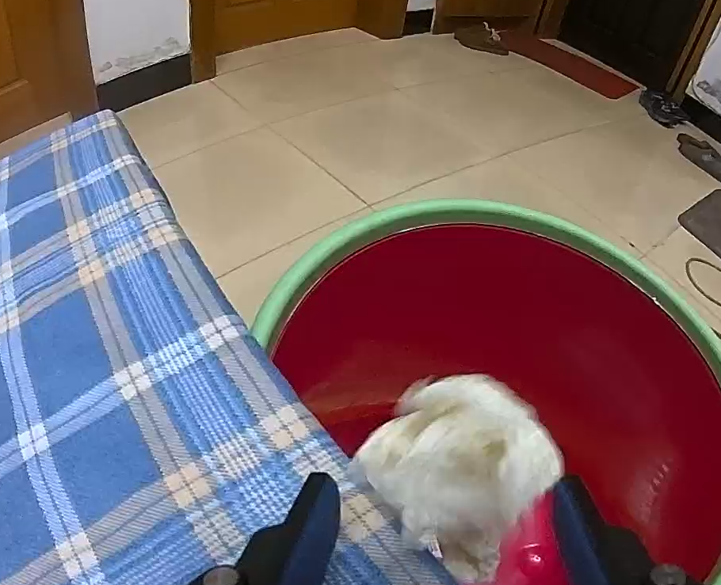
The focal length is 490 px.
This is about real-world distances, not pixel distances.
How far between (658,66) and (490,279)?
8.088 feet

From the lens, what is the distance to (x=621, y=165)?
1.410 m

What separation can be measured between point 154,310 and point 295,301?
0.067 metres

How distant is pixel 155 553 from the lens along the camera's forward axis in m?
0.124

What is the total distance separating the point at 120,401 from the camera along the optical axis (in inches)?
6.24

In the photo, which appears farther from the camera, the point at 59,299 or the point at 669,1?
the point at 669,1

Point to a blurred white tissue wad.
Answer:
[458, 462]

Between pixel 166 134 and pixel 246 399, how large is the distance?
1435mm

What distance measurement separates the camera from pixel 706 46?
1635mm

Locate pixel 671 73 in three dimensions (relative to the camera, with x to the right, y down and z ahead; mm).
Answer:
(1467, -1174, 1901)

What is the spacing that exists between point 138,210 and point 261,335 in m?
0.096

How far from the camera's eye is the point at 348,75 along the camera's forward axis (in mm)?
1671

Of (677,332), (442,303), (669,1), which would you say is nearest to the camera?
(677,332)

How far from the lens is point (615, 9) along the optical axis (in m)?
2.028

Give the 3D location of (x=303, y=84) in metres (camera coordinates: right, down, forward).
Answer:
(-0.224, -0.732, 1.603)

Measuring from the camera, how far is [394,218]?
9.96 inches

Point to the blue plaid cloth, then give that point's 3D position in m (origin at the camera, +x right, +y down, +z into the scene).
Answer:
(62, 328), at (-0.128, 0.010, 0.180)

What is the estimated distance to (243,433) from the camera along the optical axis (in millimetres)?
153

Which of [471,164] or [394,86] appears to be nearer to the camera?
[471,164]
